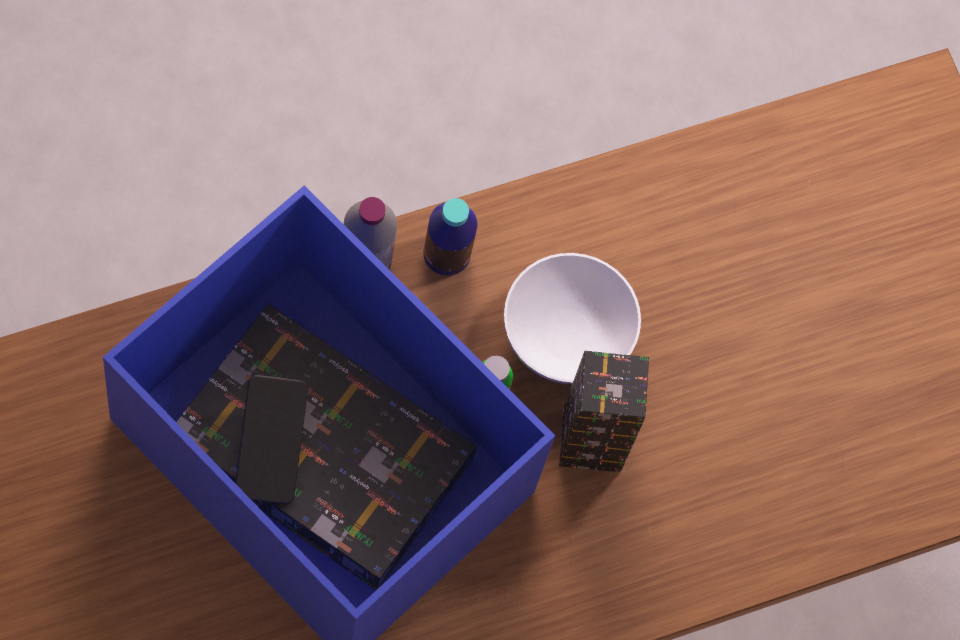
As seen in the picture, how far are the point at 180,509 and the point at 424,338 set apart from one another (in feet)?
1.149

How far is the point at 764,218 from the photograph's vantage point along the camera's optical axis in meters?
3.493

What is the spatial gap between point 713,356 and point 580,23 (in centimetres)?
121.8

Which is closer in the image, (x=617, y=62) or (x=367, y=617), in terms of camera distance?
(x=367, y=617)

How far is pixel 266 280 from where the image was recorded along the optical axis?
11.046ft

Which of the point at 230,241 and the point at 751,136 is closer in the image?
the point at 751,136

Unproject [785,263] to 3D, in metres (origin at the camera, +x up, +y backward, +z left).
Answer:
(0.068, -3.475, -0.369)

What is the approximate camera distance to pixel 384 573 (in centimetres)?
324.7

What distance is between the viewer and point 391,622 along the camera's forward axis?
3269 mm

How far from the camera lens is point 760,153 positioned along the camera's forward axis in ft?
11.553

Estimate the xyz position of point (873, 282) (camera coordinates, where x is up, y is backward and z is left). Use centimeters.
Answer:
(4.5, -347.6, -47.5)

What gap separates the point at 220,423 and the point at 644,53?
1455mm

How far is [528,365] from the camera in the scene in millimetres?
3335

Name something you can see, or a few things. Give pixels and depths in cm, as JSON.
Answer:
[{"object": "bottle", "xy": [450, 237], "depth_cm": 333.3}, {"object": "bowl", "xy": [570, 314], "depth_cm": 342.5}]

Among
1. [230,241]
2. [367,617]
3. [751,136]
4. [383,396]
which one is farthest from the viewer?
[230,241]

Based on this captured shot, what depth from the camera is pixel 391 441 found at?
329.5 cm

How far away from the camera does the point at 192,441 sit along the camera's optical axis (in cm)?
310.7

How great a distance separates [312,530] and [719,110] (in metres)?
1.478
